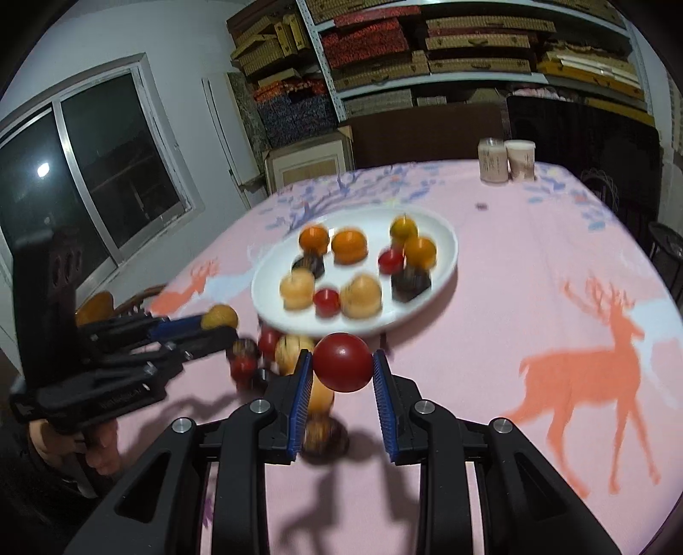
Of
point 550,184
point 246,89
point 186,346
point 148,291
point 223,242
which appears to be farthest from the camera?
point 246,89

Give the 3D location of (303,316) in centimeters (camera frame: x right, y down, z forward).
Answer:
(-4.5, 2.8, 29.1)

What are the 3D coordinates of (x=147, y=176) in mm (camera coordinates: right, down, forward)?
(-1151, -669, 1106)

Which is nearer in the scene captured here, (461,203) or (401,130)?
(461,203)

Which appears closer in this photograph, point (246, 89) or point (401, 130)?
point (401, 130)

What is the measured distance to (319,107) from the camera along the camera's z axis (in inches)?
52.87

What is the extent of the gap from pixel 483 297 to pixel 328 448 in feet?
0.677

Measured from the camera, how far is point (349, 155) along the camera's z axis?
1340mm

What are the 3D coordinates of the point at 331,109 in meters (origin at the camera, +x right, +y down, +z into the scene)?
(-0.076, -1.110, 1.325)

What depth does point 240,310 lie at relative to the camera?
345mm

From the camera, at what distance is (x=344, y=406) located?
0.661 feet

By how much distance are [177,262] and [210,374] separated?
128.8cm

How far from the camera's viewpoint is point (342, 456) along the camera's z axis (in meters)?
0.167

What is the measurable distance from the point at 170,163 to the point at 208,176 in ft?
0.878

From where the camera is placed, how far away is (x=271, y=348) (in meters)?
0.250

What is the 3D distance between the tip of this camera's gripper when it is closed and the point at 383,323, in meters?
0.093

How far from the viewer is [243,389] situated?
238 mm

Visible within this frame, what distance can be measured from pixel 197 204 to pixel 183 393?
143.7 cm

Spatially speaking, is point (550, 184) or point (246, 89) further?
point (246, 89)

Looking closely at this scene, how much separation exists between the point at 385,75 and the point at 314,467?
5.020 ft

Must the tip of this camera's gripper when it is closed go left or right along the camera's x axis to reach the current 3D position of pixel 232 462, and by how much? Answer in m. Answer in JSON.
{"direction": "left", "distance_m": 0.028}

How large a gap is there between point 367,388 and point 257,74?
6.598 ft

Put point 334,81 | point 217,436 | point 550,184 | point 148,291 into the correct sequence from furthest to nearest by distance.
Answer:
point 334,81
point 148,291
point 550,184
point 217,436

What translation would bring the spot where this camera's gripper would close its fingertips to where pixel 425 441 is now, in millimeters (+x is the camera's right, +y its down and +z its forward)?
(22, 5, -67)

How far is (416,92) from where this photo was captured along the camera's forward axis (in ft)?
3.508

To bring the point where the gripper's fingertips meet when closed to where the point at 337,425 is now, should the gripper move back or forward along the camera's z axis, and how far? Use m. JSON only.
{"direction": "forward", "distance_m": 0.041}

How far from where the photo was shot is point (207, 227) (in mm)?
1400
